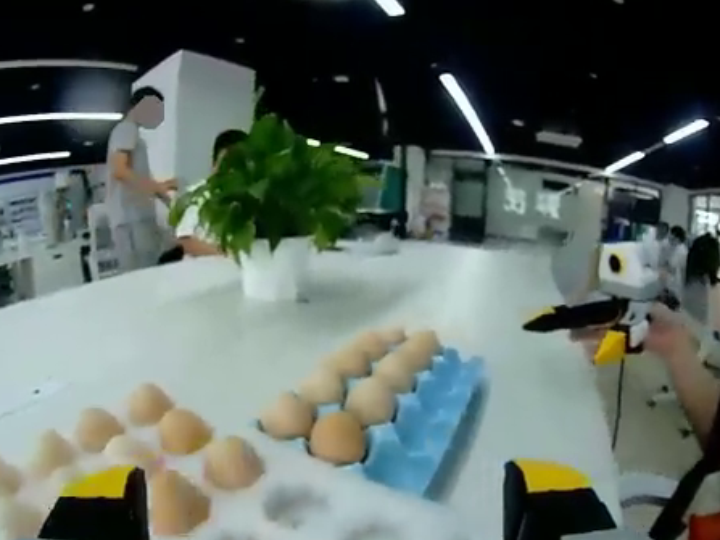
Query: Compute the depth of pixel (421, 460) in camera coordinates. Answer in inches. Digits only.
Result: 8.4
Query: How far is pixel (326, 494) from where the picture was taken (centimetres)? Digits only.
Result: 17.4
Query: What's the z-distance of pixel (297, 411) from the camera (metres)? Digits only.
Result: 0.239
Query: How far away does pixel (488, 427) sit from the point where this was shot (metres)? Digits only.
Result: 0.293
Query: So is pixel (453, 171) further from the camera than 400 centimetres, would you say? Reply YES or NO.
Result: YES.
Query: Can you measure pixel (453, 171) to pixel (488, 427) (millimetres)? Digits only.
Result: 6125
